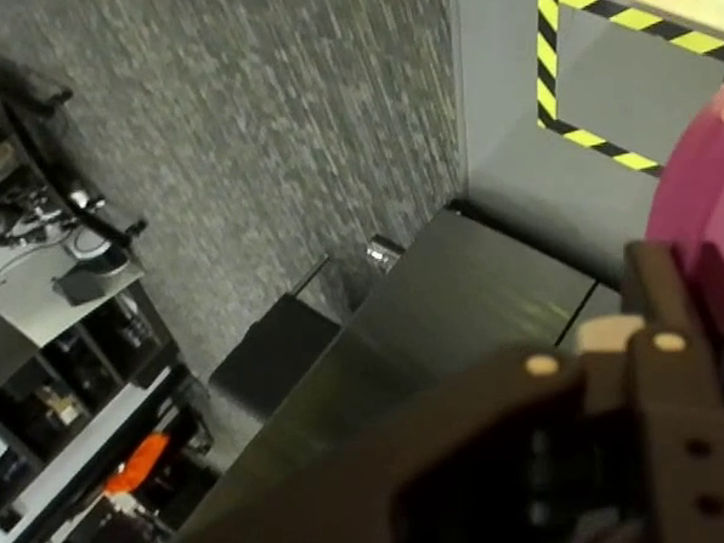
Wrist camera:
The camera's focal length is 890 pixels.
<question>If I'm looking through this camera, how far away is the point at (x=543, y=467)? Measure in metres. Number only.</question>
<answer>0.120</answer>
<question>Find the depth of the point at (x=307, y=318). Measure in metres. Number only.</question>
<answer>3.659</answer>
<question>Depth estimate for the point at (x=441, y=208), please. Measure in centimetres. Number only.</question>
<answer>284.1</answer>
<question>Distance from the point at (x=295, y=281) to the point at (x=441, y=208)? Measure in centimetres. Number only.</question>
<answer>151.9</answer>
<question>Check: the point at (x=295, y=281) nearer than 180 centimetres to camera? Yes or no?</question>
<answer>no</answer>
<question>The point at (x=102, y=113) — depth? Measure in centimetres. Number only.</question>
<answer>427.0</answer>
